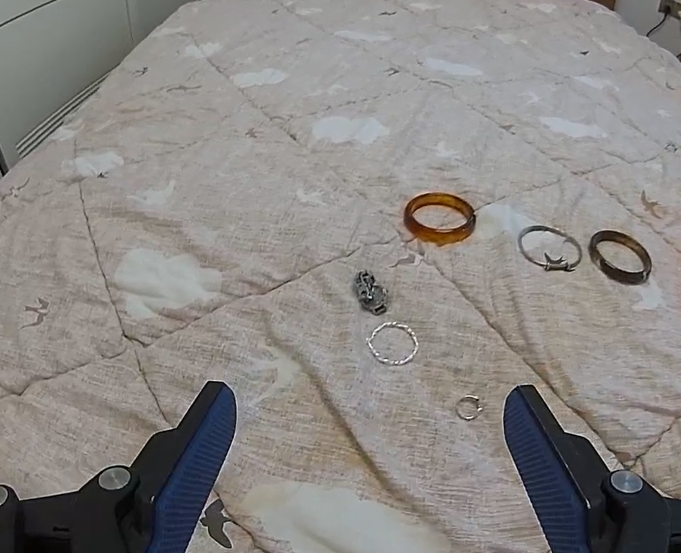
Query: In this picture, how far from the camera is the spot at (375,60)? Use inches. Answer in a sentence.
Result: In camera coordinates, the spot at (375,60) has a depth of 31.3 in.
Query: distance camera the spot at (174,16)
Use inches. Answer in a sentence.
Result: Measured from the camera, the spot at (174,16) is 41.4 in away.
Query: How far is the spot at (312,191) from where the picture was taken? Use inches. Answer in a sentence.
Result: The range from the camera to the spot at (312,191) is 19.0 in.
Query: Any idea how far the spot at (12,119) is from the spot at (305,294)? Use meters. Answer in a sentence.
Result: A straight line from the spot at (12,119) to the spot at (305,294) would be 0.969 m long.
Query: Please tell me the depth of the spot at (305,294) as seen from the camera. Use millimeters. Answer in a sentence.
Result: Relative to the camera, the spot at (305,294) sits at a depth of 386 mm.
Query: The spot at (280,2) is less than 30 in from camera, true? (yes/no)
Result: No
